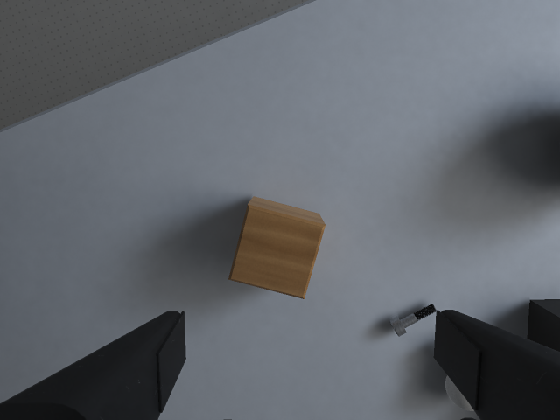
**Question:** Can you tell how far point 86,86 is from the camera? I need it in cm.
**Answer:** About 86.5 cm

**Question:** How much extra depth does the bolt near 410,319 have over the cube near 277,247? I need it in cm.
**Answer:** About 3.4 cm

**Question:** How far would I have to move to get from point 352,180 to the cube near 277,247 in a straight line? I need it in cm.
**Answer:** About 5.9 cm

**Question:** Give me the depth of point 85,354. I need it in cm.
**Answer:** About 22.1 cm

